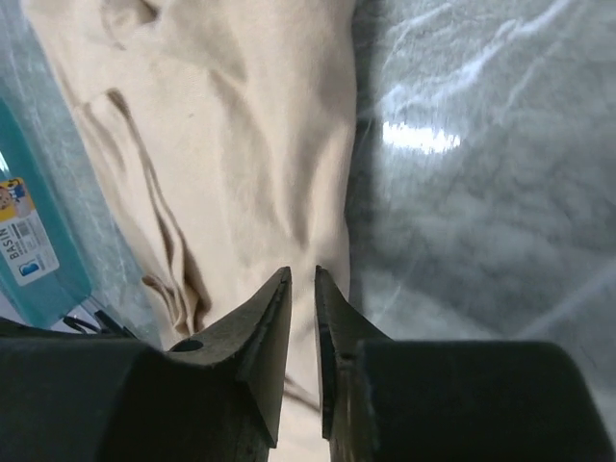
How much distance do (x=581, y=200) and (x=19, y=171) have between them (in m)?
0.51

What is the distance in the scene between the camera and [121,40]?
6.82 inches

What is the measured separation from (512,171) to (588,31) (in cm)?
3.5

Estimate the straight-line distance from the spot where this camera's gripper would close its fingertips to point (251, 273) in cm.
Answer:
4.6

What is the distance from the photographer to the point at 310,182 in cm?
14.0

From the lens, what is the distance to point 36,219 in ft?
1.43

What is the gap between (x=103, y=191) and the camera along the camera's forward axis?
10.47 inches

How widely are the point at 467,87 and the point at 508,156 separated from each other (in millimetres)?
22

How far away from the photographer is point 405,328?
157mm

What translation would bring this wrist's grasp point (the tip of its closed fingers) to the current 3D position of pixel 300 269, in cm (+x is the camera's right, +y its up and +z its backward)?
(-0.1, 0.1, -1.4)

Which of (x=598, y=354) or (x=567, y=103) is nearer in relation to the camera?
(x=567, y=103)

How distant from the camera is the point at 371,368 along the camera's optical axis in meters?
0.03

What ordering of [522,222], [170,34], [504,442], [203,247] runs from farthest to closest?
[203,247], [170,34], [522,222], [504,442]

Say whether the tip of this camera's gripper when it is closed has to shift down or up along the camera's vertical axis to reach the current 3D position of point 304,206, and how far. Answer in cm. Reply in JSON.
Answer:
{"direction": "up", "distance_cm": 2.7}

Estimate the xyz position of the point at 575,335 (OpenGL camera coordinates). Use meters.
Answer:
(0.077, -0.032, -0.111)

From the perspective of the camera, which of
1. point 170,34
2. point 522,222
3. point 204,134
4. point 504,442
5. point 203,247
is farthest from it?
point 203,247

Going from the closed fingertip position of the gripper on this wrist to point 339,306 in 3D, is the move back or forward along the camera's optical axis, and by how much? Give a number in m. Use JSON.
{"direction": "back", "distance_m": 0.047}

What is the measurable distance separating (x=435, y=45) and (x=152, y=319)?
15.73 inches

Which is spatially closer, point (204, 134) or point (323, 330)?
point (323, 330)

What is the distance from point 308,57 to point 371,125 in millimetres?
30

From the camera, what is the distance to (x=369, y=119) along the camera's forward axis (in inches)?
4.90

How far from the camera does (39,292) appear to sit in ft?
1.54

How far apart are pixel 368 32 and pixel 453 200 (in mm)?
57

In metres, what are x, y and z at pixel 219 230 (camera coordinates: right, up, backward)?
(-0.050, -0.001, -0.197)

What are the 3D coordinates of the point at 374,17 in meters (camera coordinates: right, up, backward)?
(0.017, 0.061, -0.108)

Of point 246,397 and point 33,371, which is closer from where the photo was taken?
point 33,371

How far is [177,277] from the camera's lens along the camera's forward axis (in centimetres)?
25.2
